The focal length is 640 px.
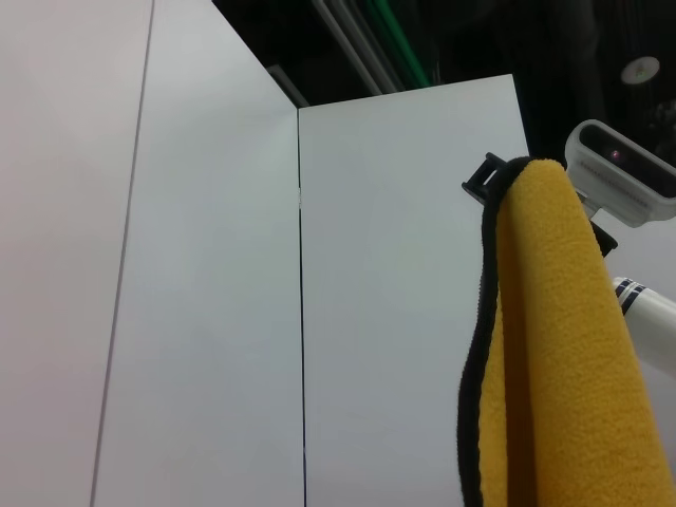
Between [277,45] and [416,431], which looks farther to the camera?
[277,45]

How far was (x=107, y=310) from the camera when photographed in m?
0.609

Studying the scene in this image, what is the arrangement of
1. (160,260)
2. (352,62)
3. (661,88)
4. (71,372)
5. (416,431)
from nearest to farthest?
(71,372), (160,260), (416,431), (352,62), (661,88)

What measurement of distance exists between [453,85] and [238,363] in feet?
2.058

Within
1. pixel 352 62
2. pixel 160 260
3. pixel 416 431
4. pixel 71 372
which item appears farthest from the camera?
pixel 352 62

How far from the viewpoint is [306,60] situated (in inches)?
101.28

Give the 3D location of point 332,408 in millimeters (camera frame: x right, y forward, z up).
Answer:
(0, 901, -212)

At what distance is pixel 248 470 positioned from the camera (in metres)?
0.759

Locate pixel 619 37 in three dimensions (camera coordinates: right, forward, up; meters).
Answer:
(1.409, 3.183, 1.079)

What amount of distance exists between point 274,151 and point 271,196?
0.292 feet

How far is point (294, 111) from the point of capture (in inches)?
44.82

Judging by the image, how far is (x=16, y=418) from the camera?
0.499 m

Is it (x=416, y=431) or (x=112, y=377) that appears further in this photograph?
(x=416, y=431)

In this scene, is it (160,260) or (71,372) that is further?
(160,260)

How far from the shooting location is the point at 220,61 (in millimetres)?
921

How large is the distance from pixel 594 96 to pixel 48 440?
10.505ft

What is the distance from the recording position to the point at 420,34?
2644 mm

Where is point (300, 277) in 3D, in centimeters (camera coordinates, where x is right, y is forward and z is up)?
(-4.9, 100.4, -3.1)

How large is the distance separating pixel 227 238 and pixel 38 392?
0.352 meters

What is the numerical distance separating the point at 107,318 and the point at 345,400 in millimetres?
401

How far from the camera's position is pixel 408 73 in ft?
8.505

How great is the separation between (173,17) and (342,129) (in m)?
0.372

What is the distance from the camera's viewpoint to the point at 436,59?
9.199 feet
